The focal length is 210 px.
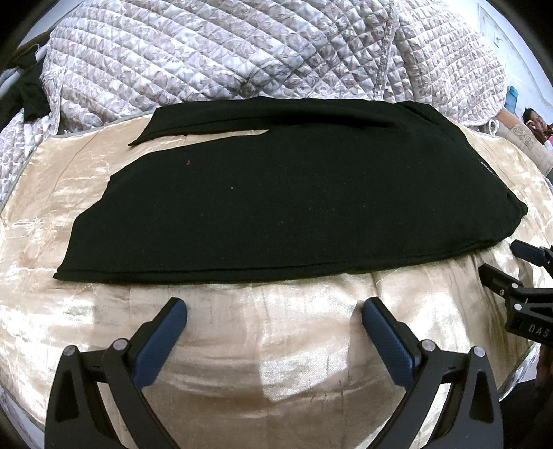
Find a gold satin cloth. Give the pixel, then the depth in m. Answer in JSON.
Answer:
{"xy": [263, 332], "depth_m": 0.097}

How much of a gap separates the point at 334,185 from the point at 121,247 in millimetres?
167

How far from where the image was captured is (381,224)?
0.438ft

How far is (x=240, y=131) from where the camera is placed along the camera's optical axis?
0.233m

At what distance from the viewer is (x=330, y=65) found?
315 millimetres

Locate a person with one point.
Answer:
(534, 123)

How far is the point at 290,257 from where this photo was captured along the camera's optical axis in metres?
0.120

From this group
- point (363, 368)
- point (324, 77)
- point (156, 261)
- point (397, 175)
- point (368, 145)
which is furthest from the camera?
point (324, 77)

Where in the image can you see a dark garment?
[29, 93]

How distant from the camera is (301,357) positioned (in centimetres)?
8.8

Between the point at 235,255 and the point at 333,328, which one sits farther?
the point at 235,255

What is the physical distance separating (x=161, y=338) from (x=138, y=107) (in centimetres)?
44.4

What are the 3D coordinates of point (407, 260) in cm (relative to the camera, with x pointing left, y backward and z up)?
(-8.6, -11.6, -1.5)

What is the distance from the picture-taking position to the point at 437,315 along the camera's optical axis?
0.094 meters

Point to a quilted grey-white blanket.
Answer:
(263, 52)

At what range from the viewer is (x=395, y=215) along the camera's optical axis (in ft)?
0.452

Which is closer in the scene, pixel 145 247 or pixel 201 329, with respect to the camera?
pixel 201 329

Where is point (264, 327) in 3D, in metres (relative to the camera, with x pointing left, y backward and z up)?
(0.004, -0.098, -0.045)

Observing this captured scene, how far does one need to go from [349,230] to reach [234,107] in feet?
0.717

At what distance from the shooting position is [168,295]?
108 millimetres

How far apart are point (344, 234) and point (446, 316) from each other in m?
0.089
